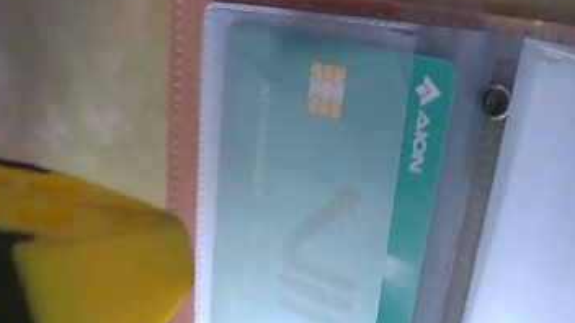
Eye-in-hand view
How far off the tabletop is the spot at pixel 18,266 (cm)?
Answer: It's 7.4 cm up.
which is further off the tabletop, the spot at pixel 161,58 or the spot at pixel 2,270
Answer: The spot at pixel 2,270 is higher.
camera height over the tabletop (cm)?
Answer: The camera is at 12.6 cm.
